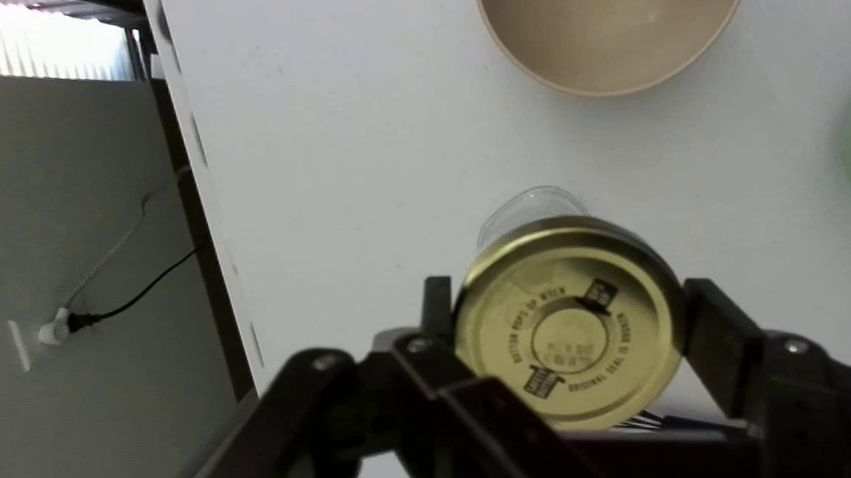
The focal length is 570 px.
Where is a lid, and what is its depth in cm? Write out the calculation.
Location: (571, 296)
Edge pixels: (482, 254), (668, 381)
Size in pixels = √((668 - 482)² + (381 - 254)²) = 225 px
Physical size ≈ 6.5 cm
Depth = focal length × physical size / size in pixels = 570 × 6.5 / 225 = 16.5 cm
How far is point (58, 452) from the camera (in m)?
0.74
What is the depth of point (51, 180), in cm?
75.6
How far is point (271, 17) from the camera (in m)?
0.41
